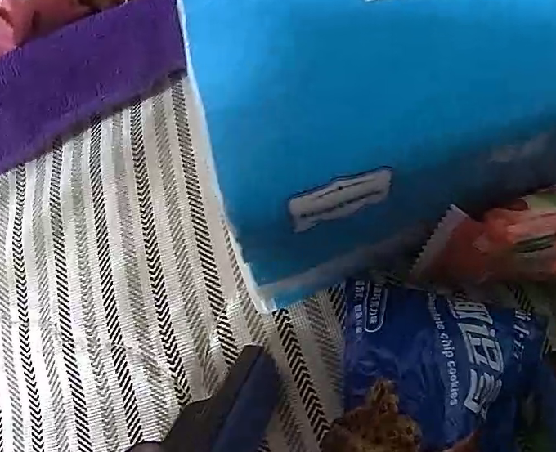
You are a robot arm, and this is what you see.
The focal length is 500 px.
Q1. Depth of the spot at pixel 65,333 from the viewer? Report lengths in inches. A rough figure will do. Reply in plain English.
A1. Roughly 5 in from the viewpoint.

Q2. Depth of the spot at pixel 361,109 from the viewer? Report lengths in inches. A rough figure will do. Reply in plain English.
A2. Roughly 3 in from the viewpoint.

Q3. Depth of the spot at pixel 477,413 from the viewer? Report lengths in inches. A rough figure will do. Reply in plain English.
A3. Roughly 4 in from the viewpoint.

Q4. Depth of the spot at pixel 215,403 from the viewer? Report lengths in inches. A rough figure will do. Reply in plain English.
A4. Roughly 4 in from the viewpoint.

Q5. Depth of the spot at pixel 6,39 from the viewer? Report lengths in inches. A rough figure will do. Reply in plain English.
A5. Roughly 5 in from the viewpoint.

